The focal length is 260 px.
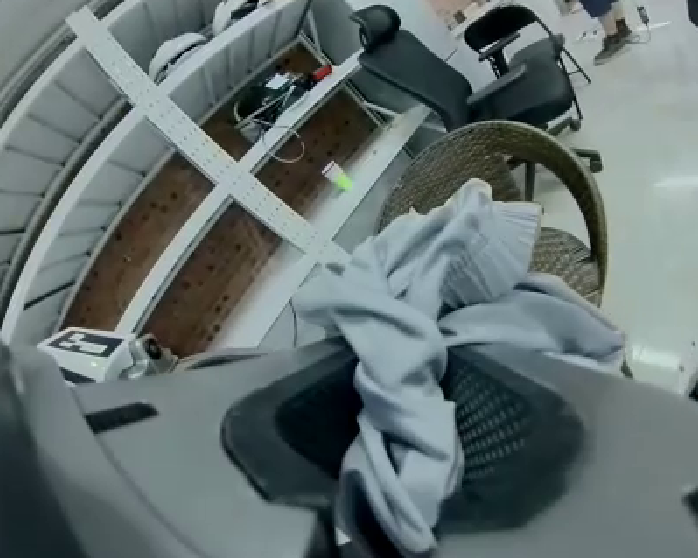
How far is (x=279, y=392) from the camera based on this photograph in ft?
0.25

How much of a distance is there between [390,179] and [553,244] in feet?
4.87

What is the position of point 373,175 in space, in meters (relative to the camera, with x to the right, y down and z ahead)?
(0.100, -0.457, 1.113)

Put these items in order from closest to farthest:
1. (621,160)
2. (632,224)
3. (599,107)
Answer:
(632,224)
(621,160)
(599,107)

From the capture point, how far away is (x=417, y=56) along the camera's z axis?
2.920 ft

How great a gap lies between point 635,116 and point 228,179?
73.81 inches

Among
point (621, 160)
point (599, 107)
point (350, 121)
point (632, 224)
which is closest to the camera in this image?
point (632, 224)

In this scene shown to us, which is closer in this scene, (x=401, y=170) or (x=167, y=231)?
(x=167, y=231)

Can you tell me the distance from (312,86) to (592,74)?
1864 millimetres

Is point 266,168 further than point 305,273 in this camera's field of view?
Yes

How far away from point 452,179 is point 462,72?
1.26 m

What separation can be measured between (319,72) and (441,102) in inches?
20.88

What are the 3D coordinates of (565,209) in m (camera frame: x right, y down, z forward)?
(0.912, -0.255, 0.850)

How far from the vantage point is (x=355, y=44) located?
112.1 centimetres

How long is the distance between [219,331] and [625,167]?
227.4 centimetres

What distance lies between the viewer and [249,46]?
0.97 m

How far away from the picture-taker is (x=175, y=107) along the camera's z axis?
77.2 cm

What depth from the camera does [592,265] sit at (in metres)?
0.39

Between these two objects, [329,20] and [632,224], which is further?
[329,20]

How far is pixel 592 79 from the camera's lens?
35.86 inches

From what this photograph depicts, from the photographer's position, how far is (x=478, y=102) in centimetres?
66.5

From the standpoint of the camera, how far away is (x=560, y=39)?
0.77m

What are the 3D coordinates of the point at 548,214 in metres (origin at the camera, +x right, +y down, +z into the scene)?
(0.865, -0.246, 0.917)
